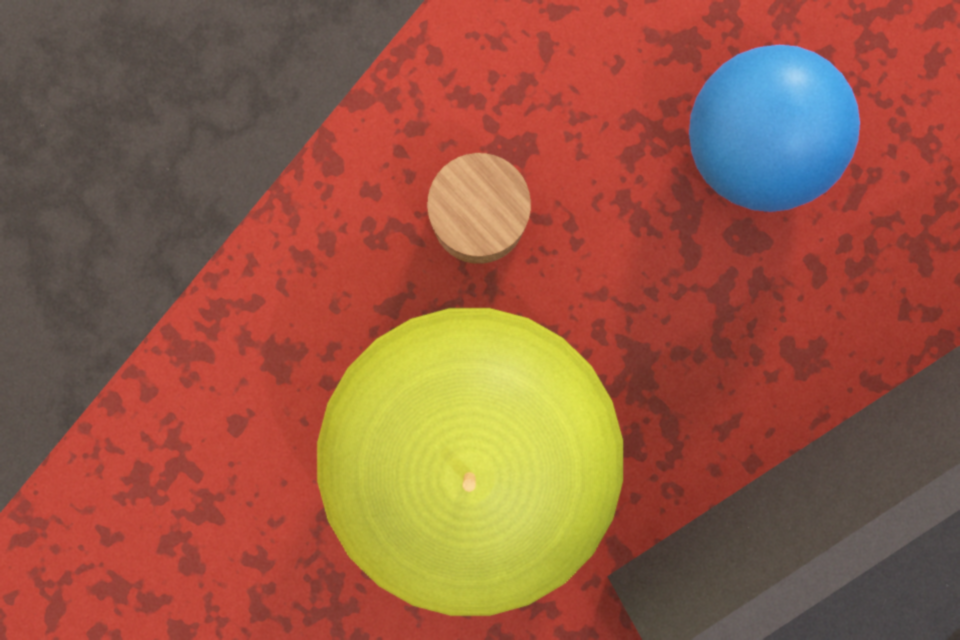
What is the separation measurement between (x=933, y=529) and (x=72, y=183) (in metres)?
0.908

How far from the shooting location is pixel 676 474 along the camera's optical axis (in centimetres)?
27.9

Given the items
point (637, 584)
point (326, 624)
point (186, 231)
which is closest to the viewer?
point (637, 584)

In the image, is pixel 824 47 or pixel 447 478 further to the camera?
pixel 824 47

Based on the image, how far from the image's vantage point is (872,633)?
10.86 inches

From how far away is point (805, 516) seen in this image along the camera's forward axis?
0.753 feet

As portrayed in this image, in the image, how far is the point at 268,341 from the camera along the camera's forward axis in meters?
0.280

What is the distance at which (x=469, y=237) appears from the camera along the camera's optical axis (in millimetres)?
255

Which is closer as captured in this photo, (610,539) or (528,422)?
(528,422)

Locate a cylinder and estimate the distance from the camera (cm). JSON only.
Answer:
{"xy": [479, 207], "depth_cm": 25.5}

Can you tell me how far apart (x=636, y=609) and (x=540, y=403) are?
62 millimetres

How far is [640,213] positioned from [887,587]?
4.92 inches

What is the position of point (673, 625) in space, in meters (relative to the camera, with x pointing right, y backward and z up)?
(0.042, -0.217, -0.067)

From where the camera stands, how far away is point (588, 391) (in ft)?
0.746

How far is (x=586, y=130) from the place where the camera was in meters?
0.281

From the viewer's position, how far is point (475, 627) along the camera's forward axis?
0.913 feet

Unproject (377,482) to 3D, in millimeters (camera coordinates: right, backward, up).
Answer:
(-22, -215, -35)

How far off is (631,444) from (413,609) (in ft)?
0.252
